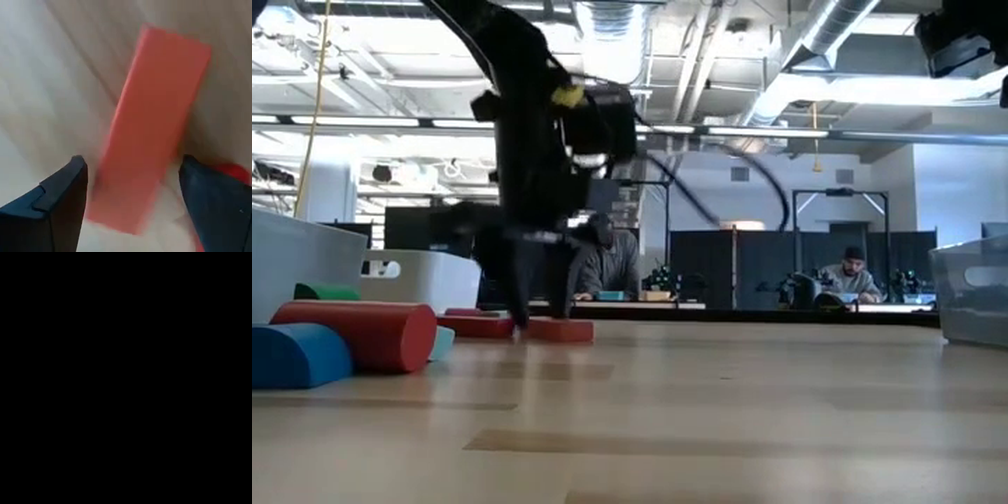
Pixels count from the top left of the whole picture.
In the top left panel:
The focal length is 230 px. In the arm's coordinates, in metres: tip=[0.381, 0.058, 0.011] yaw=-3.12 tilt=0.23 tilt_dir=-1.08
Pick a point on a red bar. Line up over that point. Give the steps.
Red bar: at (152, 126)
Spot straight below the gripper: (133, 167)
Offset right in the picture ≈ 0.008 m
Offset up in the picture ≈ 0.021 m
Picture right, in the arm's axes = (cos(yaw), sin(yaw)) = (cos(-3.12), sin(-3.12)) = (-1.000, -0.022)
Picture up, in the arm's axes = (-sin(yaw), cos(yaw)) = (0.022, -1.000)
Move = offset right · picture right + offset up · picture up = 0.008 · (-1.000, -0.022) + 0.021 · (0.022, -1.000) = (-0.008, -0.021) m
Target = tip + move = (0.381, 0.058) + (-0.008, -0.021) = (0.373, 0.037) m
Length of the move = √((-0.008)² + (-0.021)²) = 0.022 m
Already lined up (within 0.02 m)? 0.022 ≥ 0.02, so no
